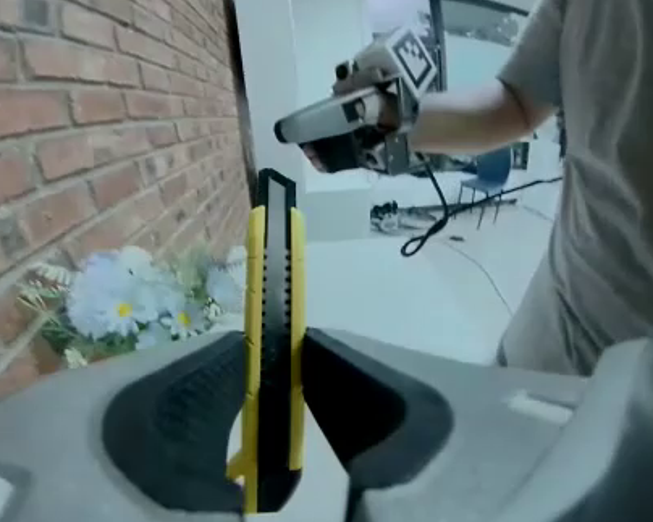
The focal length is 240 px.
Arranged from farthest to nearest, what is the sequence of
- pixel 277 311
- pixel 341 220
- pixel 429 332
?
pixel 341 220 > pixel 429 332 > pixel 277 311

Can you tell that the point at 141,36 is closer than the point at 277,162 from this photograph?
Yes

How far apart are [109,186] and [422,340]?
24.68 inches

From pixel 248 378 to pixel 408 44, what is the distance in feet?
1.043

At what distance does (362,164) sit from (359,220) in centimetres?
113.4

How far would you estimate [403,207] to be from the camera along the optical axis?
10.393 feet

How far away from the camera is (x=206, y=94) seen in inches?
23.05

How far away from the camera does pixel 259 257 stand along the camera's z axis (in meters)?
0.110

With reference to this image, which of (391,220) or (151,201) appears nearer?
(151,201)

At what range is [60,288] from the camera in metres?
0.153

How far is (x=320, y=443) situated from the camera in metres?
0.356

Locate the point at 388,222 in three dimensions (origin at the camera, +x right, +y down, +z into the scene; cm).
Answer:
(76.9, -46.1, 299.7)

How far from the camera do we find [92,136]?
0.656ft

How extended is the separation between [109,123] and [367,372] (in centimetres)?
41.8

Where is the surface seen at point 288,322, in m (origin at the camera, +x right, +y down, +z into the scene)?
(-0.017, 0.028, 0.111)

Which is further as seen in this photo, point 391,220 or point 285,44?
point 391,220

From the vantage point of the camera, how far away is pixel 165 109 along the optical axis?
14.72 inches

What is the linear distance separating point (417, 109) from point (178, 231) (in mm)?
495

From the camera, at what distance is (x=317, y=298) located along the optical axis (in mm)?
617

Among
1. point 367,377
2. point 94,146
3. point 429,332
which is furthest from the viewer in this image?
point 429,332

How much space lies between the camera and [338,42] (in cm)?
174.9

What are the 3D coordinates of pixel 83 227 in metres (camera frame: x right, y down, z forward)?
(-0.293, -0.030, 0.206)

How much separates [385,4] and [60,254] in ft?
10.590
